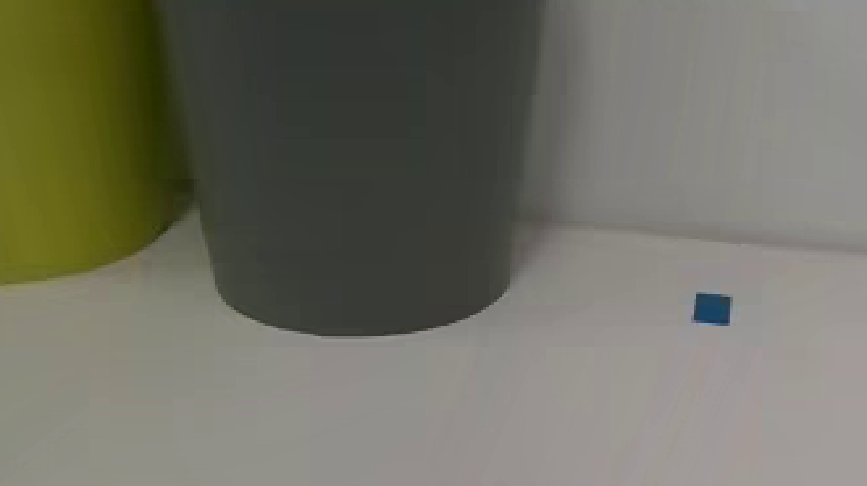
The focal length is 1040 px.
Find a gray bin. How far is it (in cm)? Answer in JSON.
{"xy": [353, 45], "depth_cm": 42.6}
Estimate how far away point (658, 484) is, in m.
0.394
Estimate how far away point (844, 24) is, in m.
0.570
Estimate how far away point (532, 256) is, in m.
0.599
